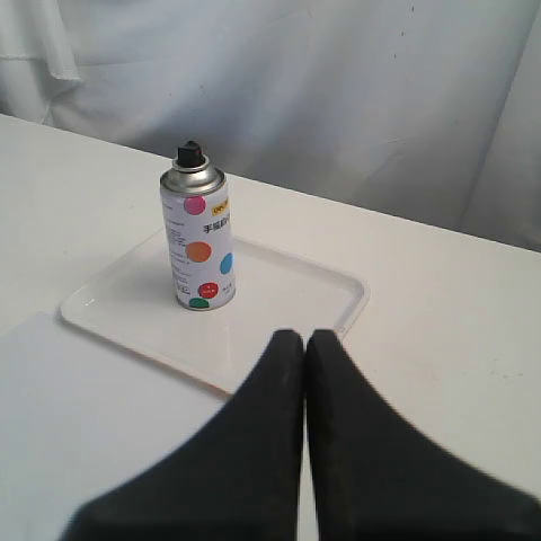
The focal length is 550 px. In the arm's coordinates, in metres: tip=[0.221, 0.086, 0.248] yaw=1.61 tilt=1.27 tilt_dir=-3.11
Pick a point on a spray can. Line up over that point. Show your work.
Spray can: at (197, 244)
Spot straight below the gripper: below the picture
Offset right in the picture: about -0.079 m
Offset up in the picture: about 0.312 m
Picture right, in the arm's axes = (cos(yaw), sin(yaw)) = (cos(1.61), sin(1.61)) = (-0.039, 0.999)
Picture up, in the arm's axes = (-sin(yaw), cos(yaw)) = (-0.999, -0.039)
Move = offset right * picture right + offset up * picture up = -0.079 * (-0.039, 0.999) + 0.312 * (-0.999, -0.039) = (-0.309, -0.091) m
New position = tip + move = (0.221, 0.086) + (-0.309, -0.091) = (-0.088, -0.005) m
Distance to move = sqrt((-0.309)^2 + (-0.091)^2) = 0.322 m
Lined up to begin with (within 0.02 m)? 0.322 >= 0.02, so no
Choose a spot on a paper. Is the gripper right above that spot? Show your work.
Paper: at (37, 428)
Spot straight below the gripper: below the picture
Offset right in the picture: about -0.189 m
Offset up in the picture: about 0.181 m
Picture right, in the arm's axes = (cos(yaw), sin(yaw)) = (cos(1.61), sin(1.61)) = (-0.039, 0.999)
Picture up, in the arm's axes = (-sin(yaw), cos(yaw)) = (-0.999, -0.039)
Move = offset right * picture right + offset up * picture up = -0.189 * (-0.039, 0.999) + 0.181 * (-0.999, -0.039) = (-0.173, -0.196) m
New position = tip + move = (0.221, 0.086) + (-0.173, -0.196) = (0.048, -0.110) m
Distance to move = sqrt((-0.173)^2 + (-0.196)^2) = 0.261 m
Lined up (within 0.02 m)? 0.261 >= 0.02, so no
